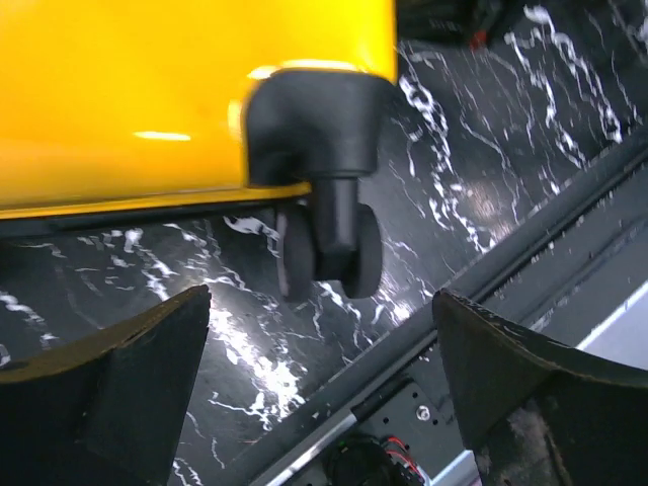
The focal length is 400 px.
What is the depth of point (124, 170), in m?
0.149
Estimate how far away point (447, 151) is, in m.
0.415
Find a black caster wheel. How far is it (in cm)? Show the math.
Location: (296, 262)
Edge pixels: (295, 205), (297, 301)
Span in the image = sqrt((297 - 295)**2 + (301 - 205)**2) = 96 px
Actual span ~ 4.7 cm
Depth = focal length * actual span / span in the image = 400 * 4.7 / 96 = 19.6 cm
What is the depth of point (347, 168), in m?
0.170
